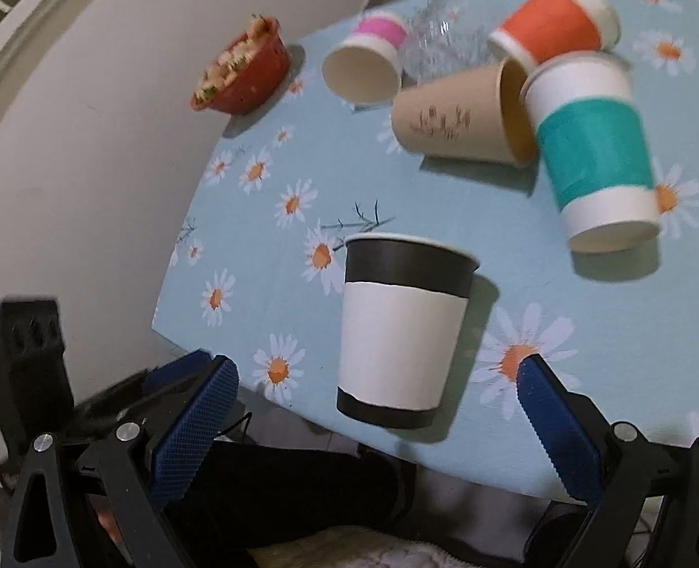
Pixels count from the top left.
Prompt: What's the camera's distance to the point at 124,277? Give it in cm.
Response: About 63.4 cm

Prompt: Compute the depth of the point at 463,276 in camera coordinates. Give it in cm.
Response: About 15.8 cm

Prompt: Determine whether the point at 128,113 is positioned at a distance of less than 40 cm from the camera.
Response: No

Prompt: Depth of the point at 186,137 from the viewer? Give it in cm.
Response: About 70.2 cm

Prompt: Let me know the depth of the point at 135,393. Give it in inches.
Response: About 8.2 in

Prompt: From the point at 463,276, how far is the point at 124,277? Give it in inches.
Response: About 28.3 in

